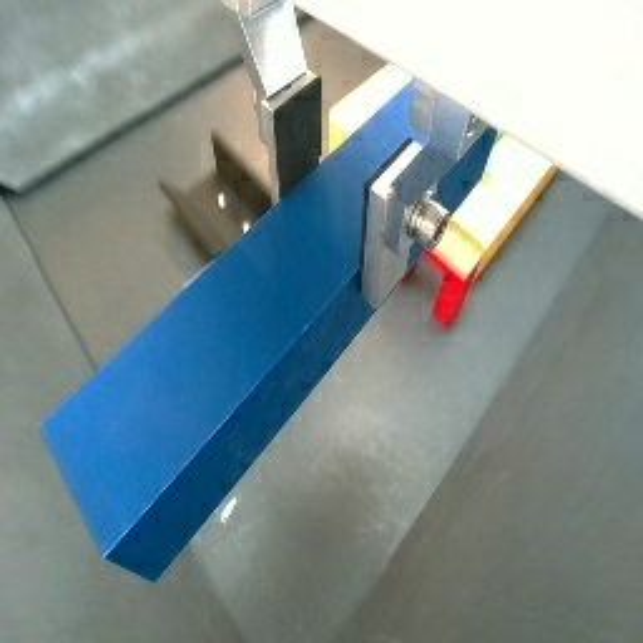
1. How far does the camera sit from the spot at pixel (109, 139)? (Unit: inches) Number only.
21.7
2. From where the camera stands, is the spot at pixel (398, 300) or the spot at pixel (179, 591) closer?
spot at pixel (179, 591)
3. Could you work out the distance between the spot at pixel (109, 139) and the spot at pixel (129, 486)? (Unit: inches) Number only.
22.0
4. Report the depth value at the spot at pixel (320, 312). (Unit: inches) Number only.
4.8
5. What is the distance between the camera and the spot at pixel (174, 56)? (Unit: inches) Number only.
23.1
